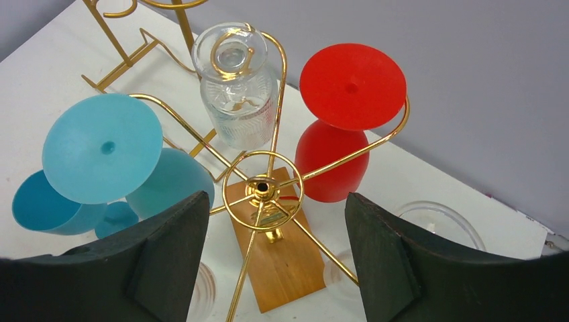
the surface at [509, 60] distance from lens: 12.9 inches
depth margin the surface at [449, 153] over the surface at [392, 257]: 17.0 inches
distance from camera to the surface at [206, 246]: 19.5 inches
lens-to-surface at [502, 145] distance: 17.1 inches
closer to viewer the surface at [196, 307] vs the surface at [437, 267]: The surface at [437, 267]
